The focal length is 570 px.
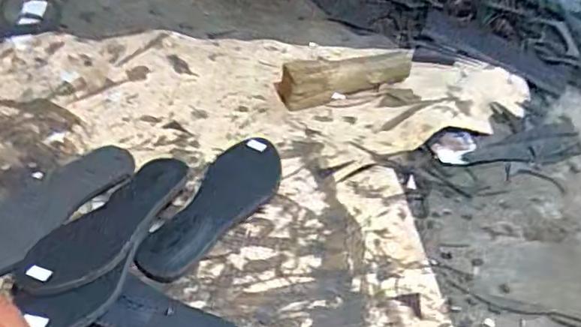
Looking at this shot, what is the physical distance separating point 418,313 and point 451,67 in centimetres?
51.2

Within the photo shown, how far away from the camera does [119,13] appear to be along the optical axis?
105.9 cm

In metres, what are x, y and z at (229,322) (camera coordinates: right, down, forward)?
(-0.064, 0.165, 0.593)

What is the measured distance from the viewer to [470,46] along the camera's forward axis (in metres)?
1.005

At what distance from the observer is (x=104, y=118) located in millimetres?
809

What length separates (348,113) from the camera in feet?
2.859

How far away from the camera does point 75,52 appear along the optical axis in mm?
891

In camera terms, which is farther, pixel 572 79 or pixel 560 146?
pixel 572 79

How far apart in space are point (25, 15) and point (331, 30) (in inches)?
20.98

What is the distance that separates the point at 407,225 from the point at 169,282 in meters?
0.296

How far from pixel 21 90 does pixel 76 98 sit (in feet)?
0.267

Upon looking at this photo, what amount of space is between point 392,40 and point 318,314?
1.969 ft

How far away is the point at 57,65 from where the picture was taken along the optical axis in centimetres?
87.2

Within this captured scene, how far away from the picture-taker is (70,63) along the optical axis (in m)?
0.878

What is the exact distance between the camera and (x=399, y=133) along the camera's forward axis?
0.833 m

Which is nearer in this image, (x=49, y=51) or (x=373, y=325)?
(x=373, y=325)

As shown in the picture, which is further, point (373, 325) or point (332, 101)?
point (332, 101)

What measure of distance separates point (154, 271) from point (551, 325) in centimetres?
44.1

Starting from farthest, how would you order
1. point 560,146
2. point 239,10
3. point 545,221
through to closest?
point 239,10
point 560,146
point 545,221

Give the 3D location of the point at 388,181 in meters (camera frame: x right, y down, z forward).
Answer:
(0.131, 0.024, 0.762)

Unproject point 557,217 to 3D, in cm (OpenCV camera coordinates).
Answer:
(34.9, 7.1, 74.5)

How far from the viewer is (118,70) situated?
0.876 meters

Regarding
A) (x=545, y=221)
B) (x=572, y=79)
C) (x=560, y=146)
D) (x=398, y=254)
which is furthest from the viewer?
(x=572, y=79)
